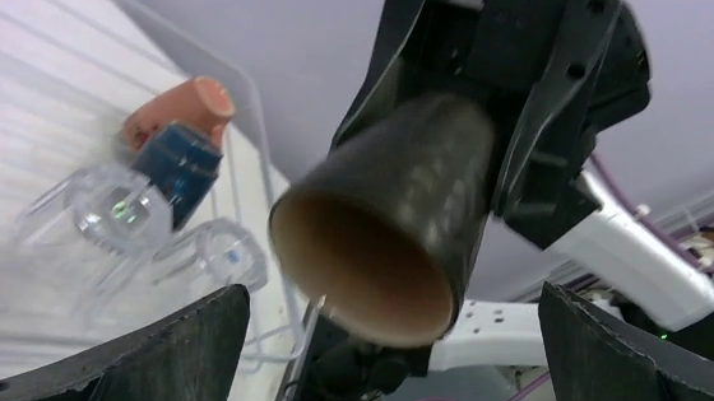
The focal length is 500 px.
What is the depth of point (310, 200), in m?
0.146
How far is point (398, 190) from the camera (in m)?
0.133
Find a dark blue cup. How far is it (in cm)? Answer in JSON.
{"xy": [180, 159], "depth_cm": 40.7}
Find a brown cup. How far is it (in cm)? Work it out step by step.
Location: (199, 102)
Opposite edges: (132, 114), (233, 112)
Span in the image = √((233 - 132)² + (114 - 112)²) = 101 px
Actual span ≈ 9.2 cm
Depth = focal length × actual span / span in the image = 500 × 9.2 / 101 = 45.5 cm
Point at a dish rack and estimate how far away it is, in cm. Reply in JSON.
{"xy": [80, 64], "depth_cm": 48.6}
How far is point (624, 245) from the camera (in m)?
0.395
